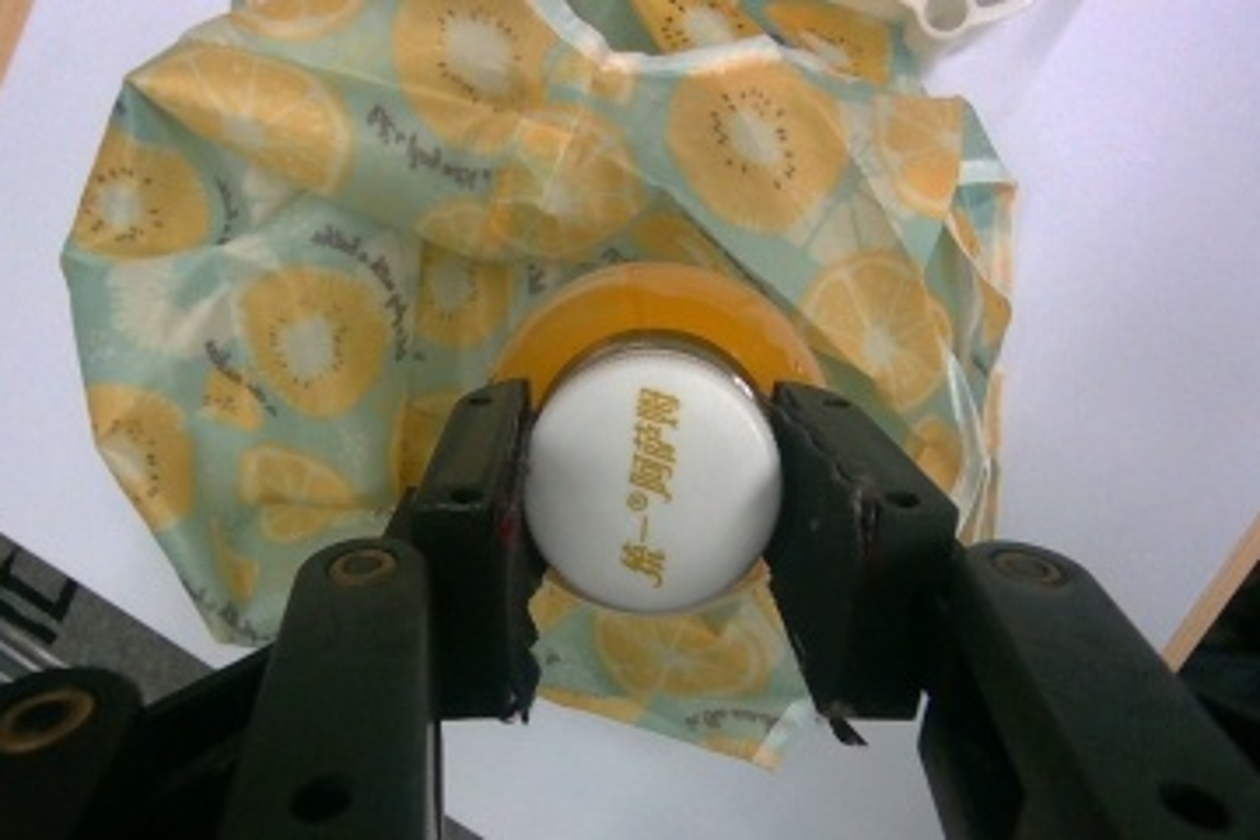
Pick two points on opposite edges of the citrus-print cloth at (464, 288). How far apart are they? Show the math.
Physical size ≈ 28.8 cm
Endpoints: (77, 350), (1010, 203)
Size in pixels = sqrt((1010 - 77)^2 + (350 - 203)^2) = 945 px
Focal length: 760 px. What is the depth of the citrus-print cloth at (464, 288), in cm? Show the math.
Distance from the camera = focal length * physical size / size in pixels = 760 * 28.8 / 945 = 23.2 cm
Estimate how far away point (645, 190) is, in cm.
19.8
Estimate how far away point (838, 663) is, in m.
0.079
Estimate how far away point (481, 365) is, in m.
0.277
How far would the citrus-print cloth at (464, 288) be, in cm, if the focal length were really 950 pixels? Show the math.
Distance from the camera = focal length * physical size / size in pixels = 950 * 28.8 / 945 = 29.0 cm
